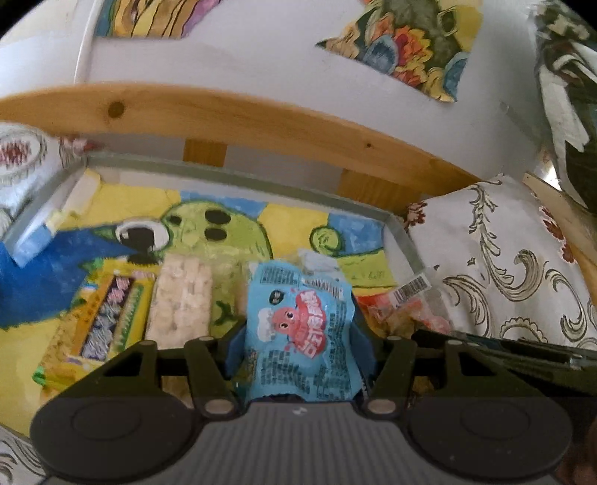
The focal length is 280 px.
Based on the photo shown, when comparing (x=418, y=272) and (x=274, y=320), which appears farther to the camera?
(x=418, y=272)

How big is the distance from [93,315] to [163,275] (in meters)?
0.052

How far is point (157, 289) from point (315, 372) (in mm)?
102

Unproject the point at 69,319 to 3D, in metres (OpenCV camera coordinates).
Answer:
(-0.126, 0.033, 0.109)

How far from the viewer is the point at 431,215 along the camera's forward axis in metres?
0.285

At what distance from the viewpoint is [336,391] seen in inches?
4.84

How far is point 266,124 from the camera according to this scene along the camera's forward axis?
26.1 cm

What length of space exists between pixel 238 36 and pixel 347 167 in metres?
0.215

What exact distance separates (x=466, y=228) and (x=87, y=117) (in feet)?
1.386

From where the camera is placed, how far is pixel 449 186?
34.8 cm

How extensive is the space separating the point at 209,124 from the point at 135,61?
151 mm

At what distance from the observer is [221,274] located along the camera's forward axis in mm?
206

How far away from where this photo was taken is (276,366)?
0.409 feet

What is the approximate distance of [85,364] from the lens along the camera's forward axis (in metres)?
0.093

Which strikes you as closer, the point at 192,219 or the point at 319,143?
the point at 192,219

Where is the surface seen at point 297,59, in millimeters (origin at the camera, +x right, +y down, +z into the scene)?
(-5, -249, 278)

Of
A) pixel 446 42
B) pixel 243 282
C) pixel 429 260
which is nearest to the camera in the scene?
pixel 243 282

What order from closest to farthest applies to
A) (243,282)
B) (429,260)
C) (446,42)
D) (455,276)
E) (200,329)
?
(200,329)
(243,282)
(455,276)
(429,260)
(446,42)

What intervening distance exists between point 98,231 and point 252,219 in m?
0.146

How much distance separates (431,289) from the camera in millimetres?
230

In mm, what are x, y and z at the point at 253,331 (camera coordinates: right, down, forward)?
(-24, 37, 136)

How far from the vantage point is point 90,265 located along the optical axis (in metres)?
0.164
